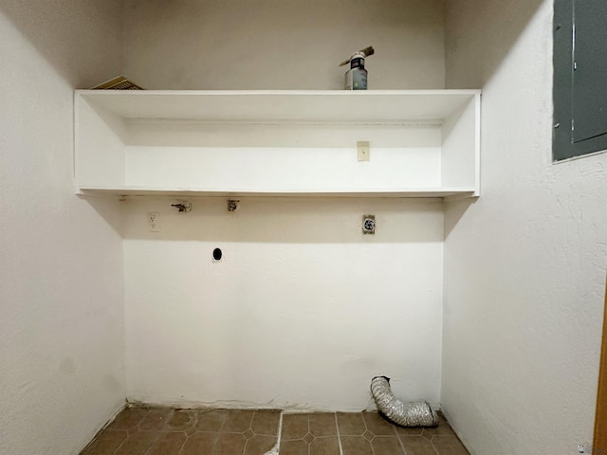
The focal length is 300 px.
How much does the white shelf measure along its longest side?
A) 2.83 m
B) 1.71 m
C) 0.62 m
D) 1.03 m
B)

